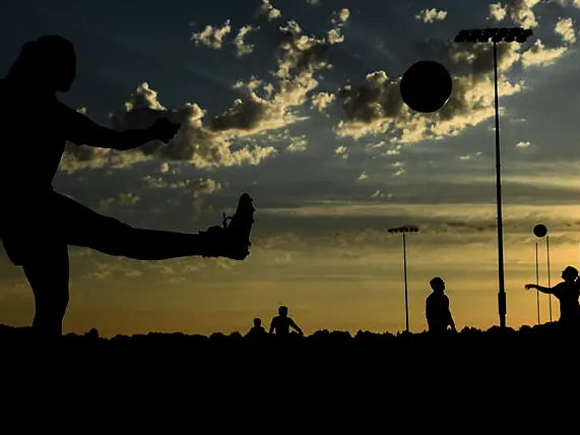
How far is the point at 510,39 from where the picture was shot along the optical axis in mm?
48430

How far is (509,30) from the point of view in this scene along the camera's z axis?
48.0 meters

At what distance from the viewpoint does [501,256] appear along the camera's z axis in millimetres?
43399

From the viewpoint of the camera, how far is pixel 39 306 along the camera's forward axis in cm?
658

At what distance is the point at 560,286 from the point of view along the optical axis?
52.8ft

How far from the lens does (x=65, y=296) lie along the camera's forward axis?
6663 millimetres

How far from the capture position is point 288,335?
12.2 m

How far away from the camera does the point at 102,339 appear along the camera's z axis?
10.2 metres

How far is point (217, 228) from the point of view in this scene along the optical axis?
7.53 m
